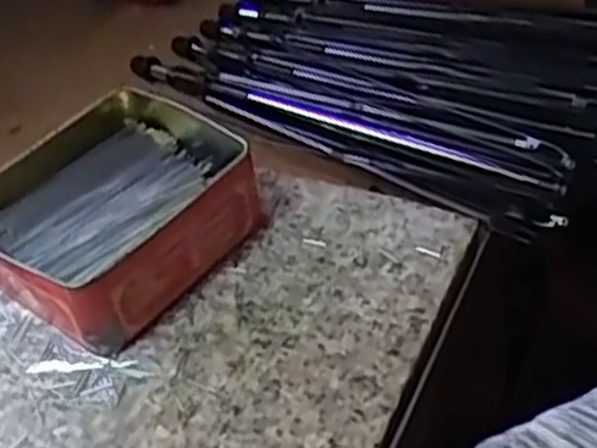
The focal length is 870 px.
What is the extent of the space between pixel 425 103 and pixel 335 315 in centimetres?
14.7

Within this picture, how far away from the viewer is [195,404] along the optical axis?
384 millimetres

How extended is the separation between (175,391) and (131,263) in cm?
6.1

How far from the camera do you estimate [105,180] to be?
1.529 ft

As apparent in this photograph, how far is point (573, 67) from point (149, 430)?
306 millimetres

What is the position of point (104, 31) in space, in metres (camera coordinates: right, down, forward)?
(-0.141, -0.141, 0.651)

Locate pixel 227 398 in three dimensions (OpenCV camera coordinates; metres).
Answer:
(-0.031, 0.077, 0.385)

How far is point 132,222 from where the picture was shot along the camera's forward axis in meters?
0.432

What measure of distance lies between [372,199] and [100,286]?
0.154 meters

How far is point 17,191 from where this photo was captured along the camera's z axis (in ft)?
1.489

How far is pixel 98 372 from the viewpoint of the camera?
0.401 m

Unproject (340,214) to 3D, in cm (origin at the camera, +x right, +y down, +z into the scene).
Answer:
(2.2, -0.5, 46.1)

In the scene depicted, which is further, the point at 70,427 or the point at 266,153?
the point at 266,153

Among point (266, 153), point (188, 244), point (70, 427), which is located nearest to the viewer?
point (70, 427)

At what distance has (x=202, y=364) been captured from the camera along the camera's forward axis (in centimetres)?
40.0

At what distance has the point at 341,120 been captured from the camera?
0.504 m

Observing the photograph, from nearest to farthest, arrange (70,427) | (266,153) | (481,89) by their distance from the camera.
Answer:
(70,427) → (481,89) → (266,153)

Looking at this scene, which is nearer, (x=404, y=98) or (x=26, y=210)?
(x=26, y=210)

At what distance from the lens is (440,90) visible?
49.9cm

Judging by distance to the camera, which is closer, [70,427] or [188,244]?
[70,427]

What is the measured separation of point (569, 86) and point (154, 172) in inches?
9.17

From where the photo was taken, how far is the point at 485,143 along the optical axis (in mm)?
450

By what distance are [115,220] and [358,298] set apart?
125mm
